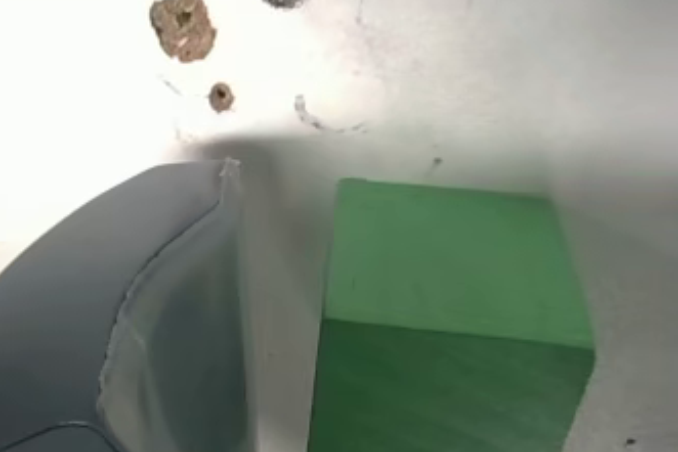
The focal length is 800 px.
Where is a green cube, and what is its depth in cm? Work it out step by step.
Pixel: (451, 334)
Endpoints: (322, 330), (593, 361)
Size in pixels = sqrt((593 - 322)**2 + (361 - 330)**2) = 273 px
Physical size ~ 3.7 cm
Depth = focal length * physical size / size in pixels = 800 * 3.7 / 273 = 10.8 cm
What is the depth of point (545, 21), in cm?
12.4
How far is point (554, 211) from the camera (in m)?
0.139
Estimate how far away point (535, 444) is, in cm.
11.9
